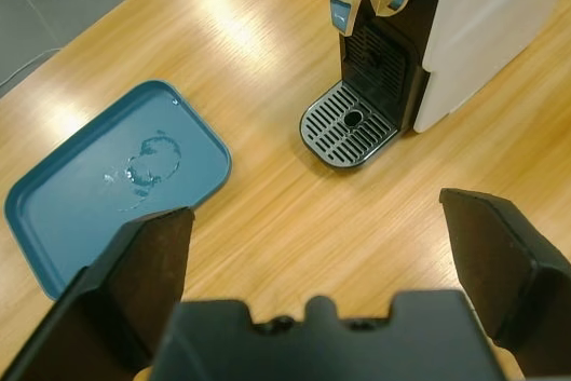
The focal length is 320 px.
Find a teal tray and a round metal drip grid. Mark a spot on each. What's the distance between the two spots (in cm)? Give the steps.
Teal tray: at (64, 221), depth: about 35.3 cm
Round metal drip grid: at (349, 123), depth: about 32.0 cm
Difference across the image: about 32.7 cm
Depth difference = 35.3 - 32.0 = 3.3 cm
Straight-line distance = sqrt(difference across the image^2 + depth difference^2) = sqrt(32.7^2 + 3.3^2) = 32.9 cm
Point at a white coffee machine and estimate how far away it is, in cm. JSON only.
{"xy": [484, 4], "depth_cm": 20.3}
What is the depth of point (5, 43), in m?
1.468
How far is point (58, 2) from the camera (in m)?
1.487
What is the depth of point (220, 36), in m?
0.397
